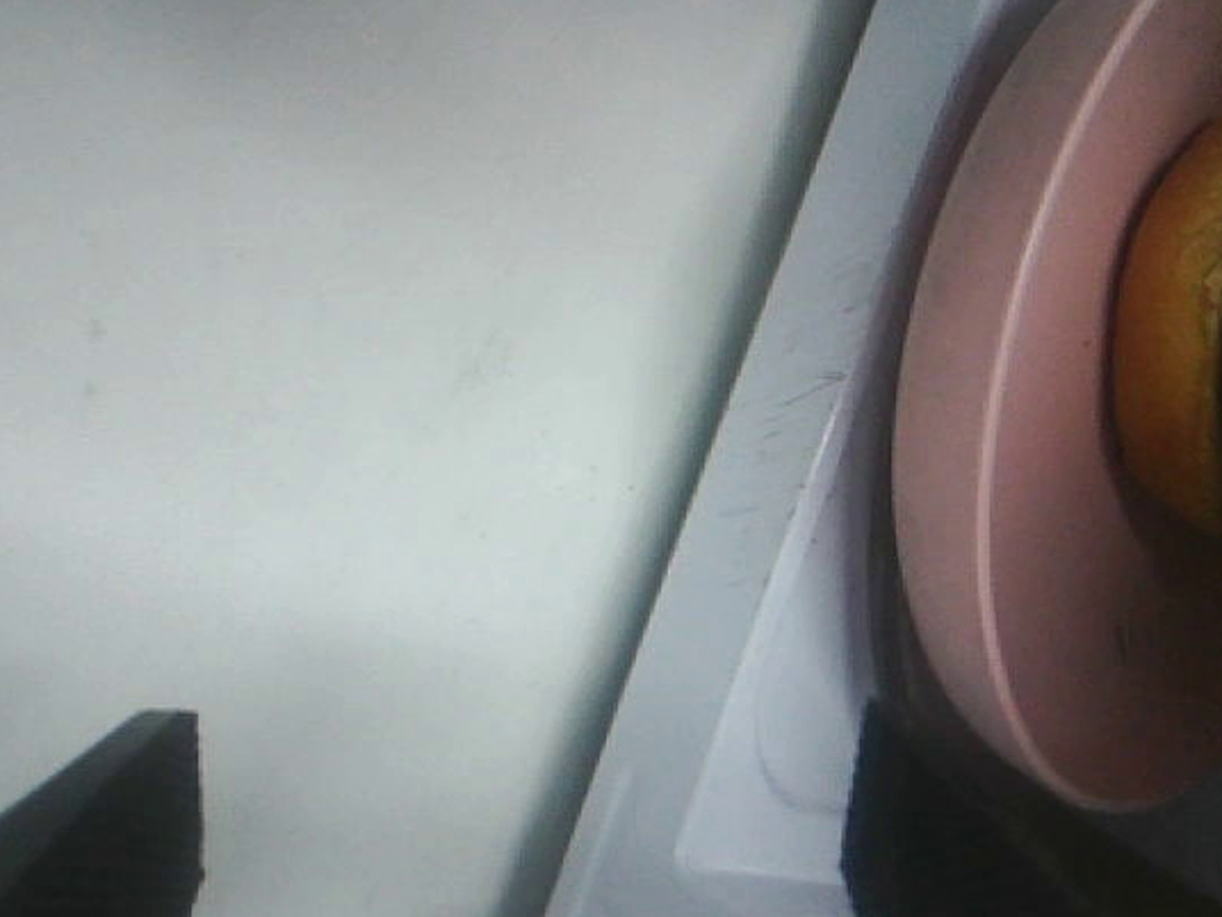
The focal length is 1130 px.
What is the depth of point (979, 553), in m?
0.22
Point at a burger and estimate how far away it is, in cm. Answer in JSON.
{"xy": [1198, 313], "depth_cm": 26.0}
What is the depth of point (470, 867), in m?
0.26
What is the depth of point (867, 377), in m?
0.24
